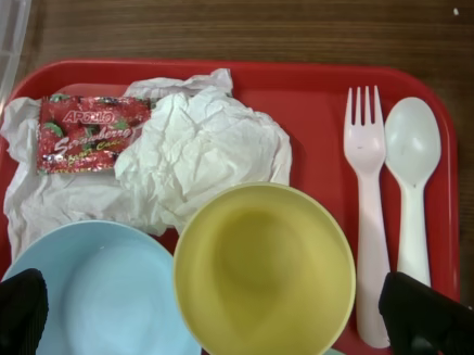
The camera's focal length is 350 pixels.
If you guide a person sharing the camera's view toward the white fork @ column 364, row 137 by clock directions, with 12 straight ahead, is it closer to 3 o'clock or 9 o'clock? 3 o'clock
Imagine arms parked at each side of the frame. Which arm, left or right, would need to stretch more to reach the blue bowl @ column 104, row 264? right
